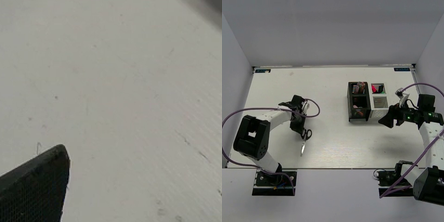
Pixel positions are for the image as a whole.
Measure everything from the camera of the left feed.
pixel 182,47 distance to camera (centimetres): 33.4
pixel 116,2 distance to camera (centimetres): 37.3
pixel 78,182 distance to camera (centimetres): 37.5
